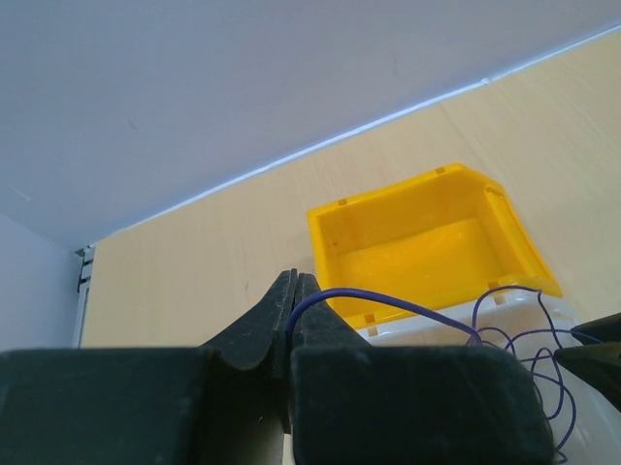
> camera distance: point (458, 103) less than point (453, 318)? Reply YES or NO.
NO.
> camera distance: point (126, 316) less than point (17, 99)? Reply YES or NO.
NO.
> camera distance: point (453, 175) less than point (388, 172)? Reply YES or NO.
YES.
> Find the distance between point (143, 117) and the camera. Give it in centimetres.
Around 42.0 cm.
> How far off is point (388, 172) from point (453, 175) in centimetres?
About 12.6 cm apart.
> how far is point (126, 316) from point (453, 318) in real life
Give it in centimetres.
They're about 37.5 cm apart.
